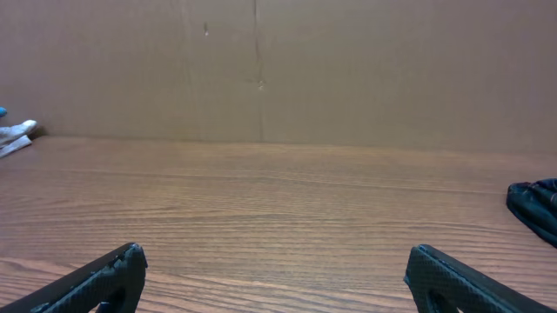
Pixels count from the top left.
- quick check: pixel (253, 274) or pixel (128, 87) closer to cam?
A) pixel (128, 87)
B) pixel (253, 274)
- B) pixel (253, 274)
- For this image, determine the depth of pixel (463, 213).
A) 581 millimetres
B) 199 millimetres
C) 284 millimetres
D) 406 millimetres
- D) 406 millimetres
- camera to pixel (340, 83) distance pls
A) 151 millimetres
B) 1109 millimetres
C) 294 millimetres
D) 570 millimetres
- D) 570 millimetres
- Let me know the depth of pixel (421, 141).
A) 603 millimetres
B) 321 millimetres
C) 1133 millimetres
- A) 603 millimetres
- is pixel (139, 222) further away than 220 millimetres from cam
A) No
B) Yes
- B) Yes
- For this image, determine the depth of pixel (305, 52).
A) 858 millimetres
B) 2070 millimetres
C) 1332 millimetres
D) 552 millimetres
- D) 552 millimetres
- Length of the straight line joining pixel (463, 213) and pixel (340, 83)?
A) 44 millimetres
B) 315 millimetres
C) 85 millimetres
D) 164 millimetres
- B) 315 millimetres
